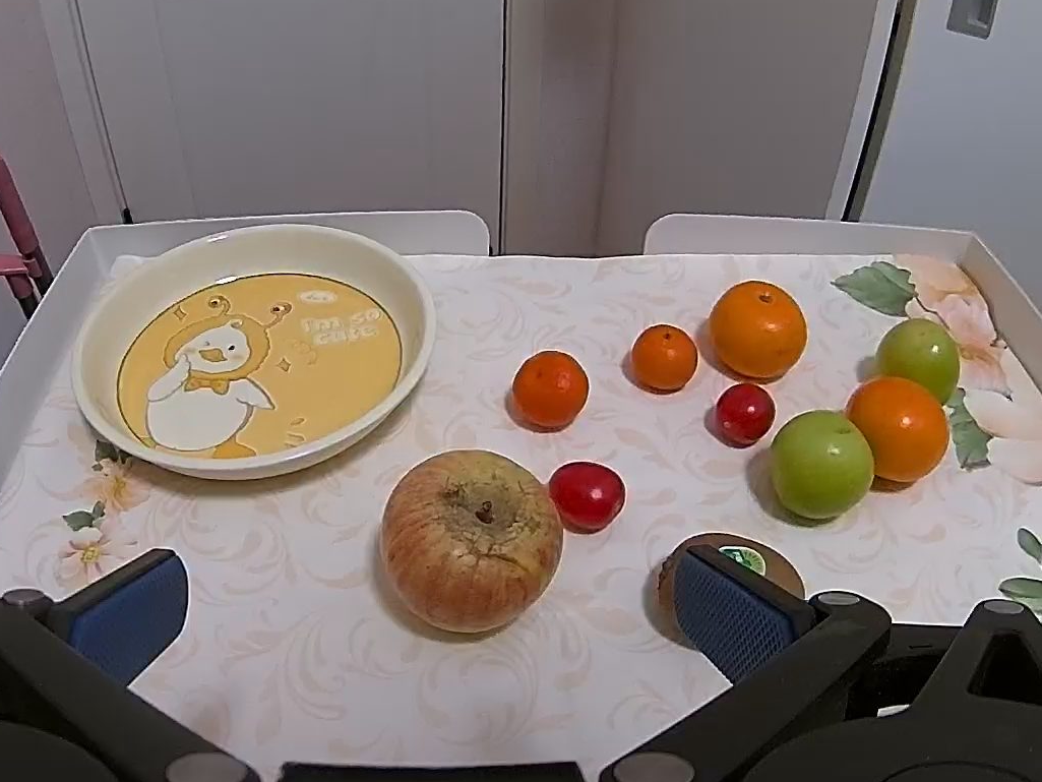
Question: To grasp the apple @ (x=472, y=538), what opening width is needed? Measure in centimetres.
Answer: 7.0

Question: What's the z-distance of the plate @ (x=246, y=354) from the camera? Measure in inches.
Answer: 16.7

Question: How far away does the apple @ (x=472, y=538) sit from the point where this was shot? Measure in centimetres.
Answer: 27.0

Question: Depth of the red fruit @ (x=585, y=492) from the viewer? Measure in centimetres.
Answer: 33.1

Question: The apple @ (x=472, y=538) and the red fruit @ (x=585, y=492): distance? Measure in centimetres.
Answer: 8.1

